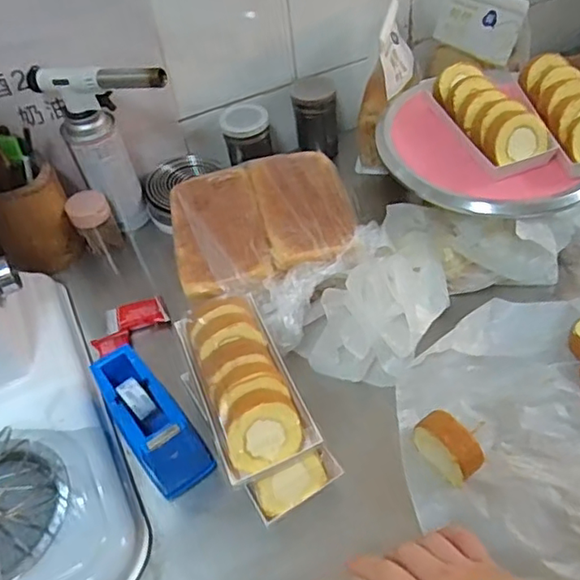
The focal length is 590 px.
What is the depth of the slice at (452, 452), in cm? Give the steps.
Opposite edges: (421, 419), (474, 473)
Real size ≈ 7.3 cm
Size in pixels = √((474 - 421)² + (473 - 419)²) = 76 px
Distance = focal length · real size / size in pixels = 590 · 7.3 / 76 = 56.7 cm
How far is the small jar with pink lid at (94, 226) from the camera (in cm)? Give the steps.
Opposite edges: (78, 192), (103, 253)
Real size ≈ 9.0 cm
Size in pixels = √((103 - 78)² + (253 - 192)²) = 66 px
Distance = focal length · real size / size in pixels = 590 · 9.0 / 66 = 80.5 cm
